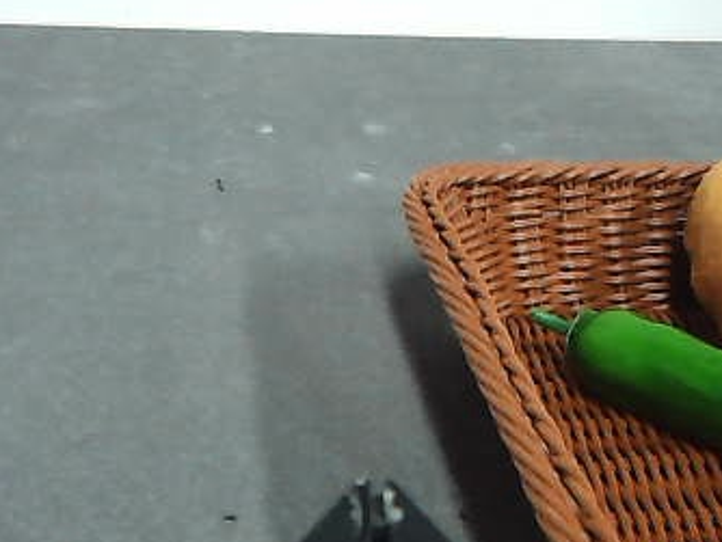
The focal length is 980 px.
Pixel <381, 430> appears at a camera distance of 13.5 inches.
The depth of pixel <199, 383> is 14.2 inches.
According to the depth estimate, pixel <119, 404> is 13.6 inches from the camera.
